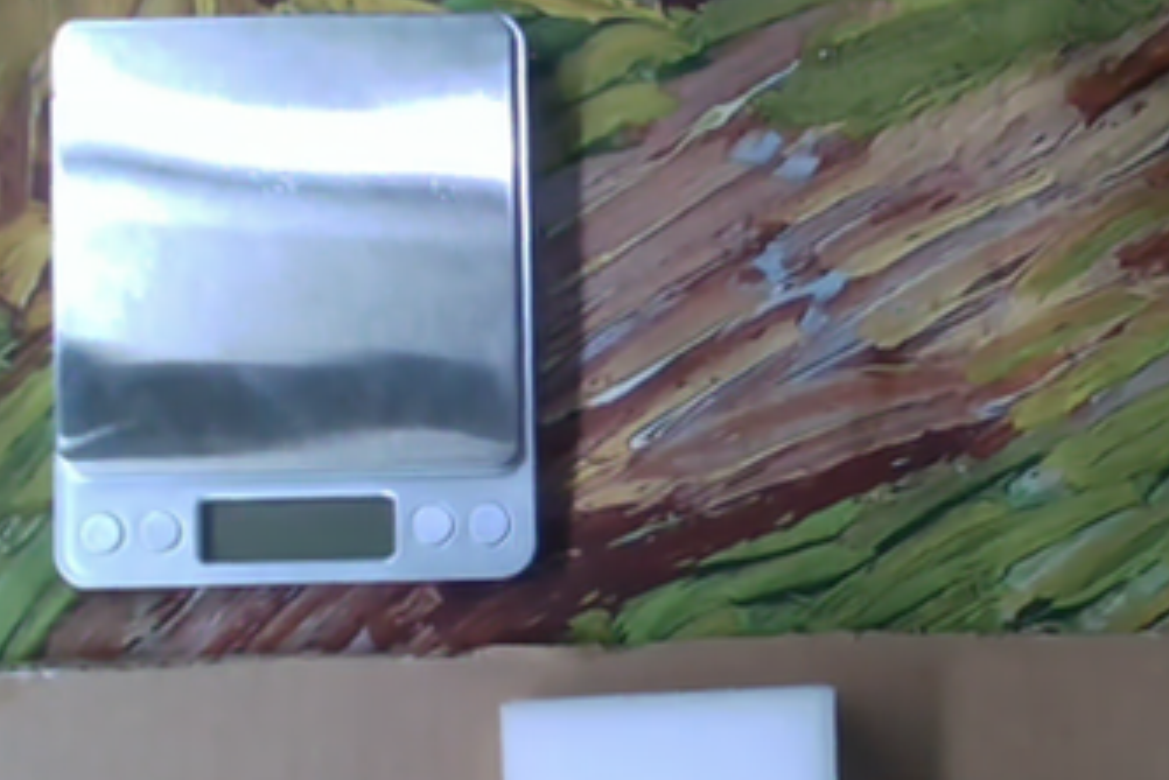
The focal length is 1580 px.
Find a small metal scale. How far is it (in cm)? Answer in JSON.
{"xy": [288, 152], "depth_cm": 34.9}
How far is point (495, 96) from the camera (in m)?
0.350
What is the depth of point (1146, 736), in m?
0.356
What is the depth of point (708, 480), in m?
0.359
